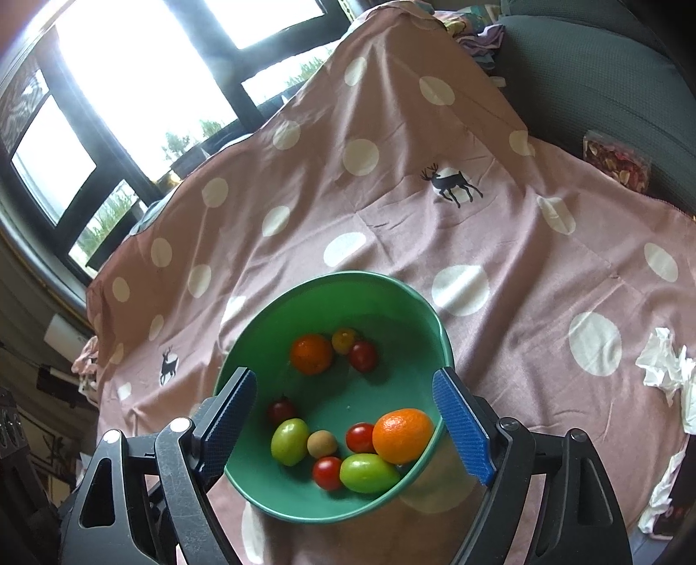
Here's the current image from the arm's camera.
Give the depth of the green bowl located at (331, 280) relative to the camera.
0.246 m

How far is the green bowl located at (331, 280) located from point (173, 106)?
1.290 m

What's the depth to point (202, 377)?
0.323 m

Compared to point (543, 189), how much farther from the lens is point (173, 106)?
0.488 m

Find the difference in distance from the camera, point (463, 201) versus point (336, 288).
0.101 m

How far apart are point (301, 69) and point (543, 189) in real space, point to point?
1.217 m

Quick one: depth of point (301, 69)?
0.913 m

